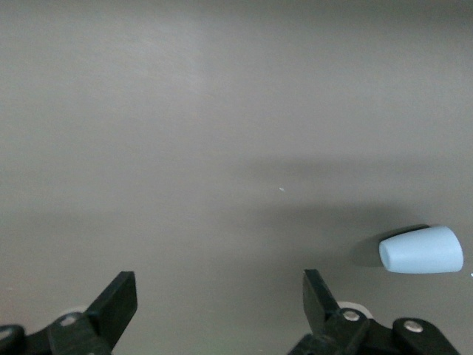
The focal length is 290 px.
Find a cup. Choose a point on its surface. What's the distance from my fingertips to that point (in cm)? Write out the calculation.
Where the fingertips would meet: pixel (220, 289), depth ~ 16.4 cm
Cup: pixel (427, 251), depth ~ 47.1 cm
Ahead = object depth - fingertip depth = 47.1 - 16.4 = 30.7 cm
Right of the fingertips ~ 32.3 cm
Down from the fingertips ~ 5.4 cm
Total distance = sqrt(ahead**2 + right**2 + down**2) = sqrt(30.7**2 + 32.3**2 + 5.4**2) = 44.9 cm
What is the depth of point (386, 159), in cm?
48.7
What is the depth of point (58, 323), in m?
0.10
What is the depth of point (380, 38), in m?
0.44
